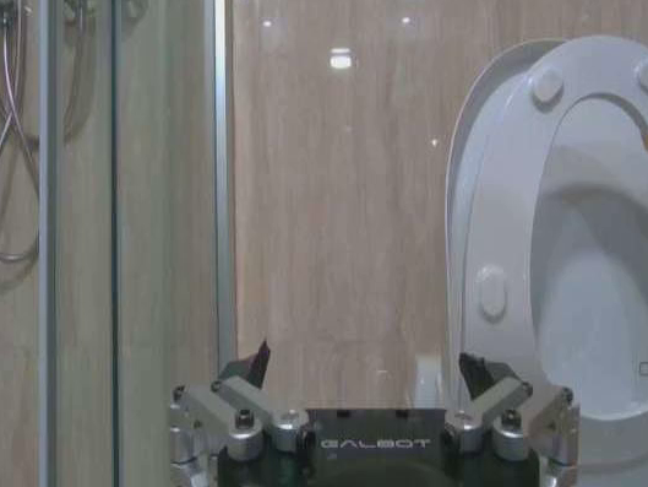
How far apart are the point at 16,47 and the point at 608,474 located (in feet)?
3.86

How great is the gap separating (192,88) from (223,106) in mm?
97

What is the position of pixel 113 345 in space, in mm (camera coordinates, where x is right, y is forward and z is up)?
(-232, 455, -84)

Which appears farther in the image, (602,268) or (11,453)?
(11,453)

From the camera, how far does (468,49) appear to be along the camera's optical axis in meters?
0.86

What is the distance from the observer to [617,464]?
1.492 ft

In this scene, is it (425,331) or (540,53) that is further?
(425,331)

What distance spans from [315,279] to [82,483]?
1.631 feet

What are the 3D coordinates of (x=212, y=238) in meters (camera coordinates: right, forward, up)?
(-0.217, 0.790, 0.007)

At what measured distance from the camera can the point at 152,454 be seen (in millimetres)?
567

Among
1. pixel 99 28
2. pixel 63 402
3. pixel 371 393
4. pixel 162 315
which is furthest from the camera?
pixel 371 393

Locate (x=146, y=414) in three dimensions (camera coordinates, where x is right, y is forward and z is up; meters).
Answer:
(-0.234, 0.542, -0.168)

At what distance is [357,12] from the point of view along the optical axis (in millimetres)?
878

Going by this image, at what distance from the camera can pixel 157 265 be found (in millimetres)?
583

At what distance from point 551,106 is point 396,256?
0.38m

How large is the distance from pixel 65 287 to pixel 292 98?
1.855 feet

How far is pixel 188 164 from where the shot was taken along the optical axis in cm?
71.5

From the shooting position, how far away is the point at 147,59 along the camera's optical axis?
57.4 cm

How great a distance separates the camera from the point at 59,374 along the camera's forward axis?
398 millimetres

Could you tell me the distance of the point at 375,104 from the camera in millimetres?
867

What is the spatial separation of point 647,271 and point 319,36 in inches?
27.18

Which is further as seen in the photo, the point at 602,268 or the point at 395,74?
the point at 395,74

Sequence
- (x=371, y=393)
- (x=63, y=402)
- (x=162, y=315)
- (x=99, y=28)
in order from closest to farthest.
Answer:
(x=63, y=402) → (x=99, y=28) → (x=162, y=315) → (x=371, y=393)
